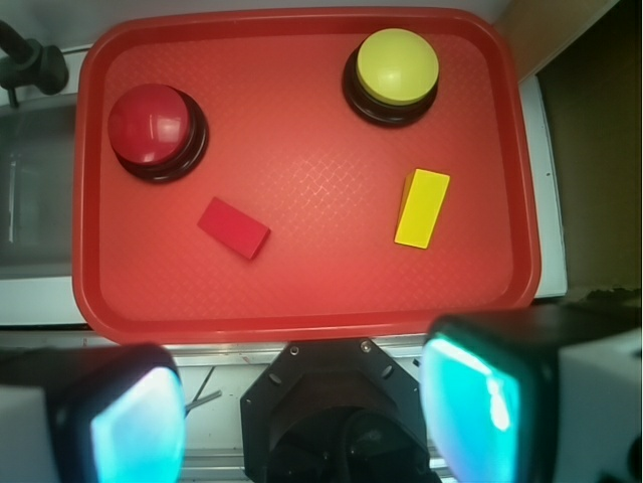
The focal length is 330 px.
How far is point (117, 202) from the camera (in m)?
0.325
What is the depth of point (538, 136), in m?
0.341
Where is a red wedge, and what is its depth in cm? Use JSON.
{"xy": [233, 227], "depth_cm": 31.2}
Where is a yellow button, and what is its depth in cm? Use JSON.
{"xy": [394, 67], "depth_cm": 30.5}
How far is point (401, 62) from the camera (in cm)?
30.5
